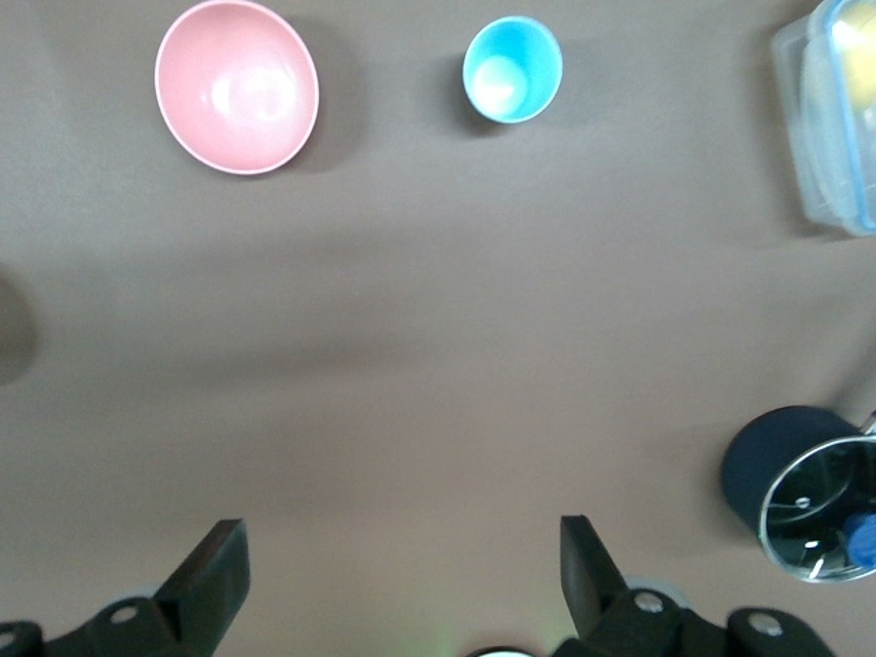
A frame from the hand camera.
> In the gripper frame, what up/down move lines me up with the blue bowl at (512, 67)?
25.8 cm up
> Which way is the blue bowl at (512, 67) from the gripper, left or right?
right
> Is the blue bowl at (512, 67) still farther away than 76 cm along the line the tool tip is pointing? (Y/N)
N
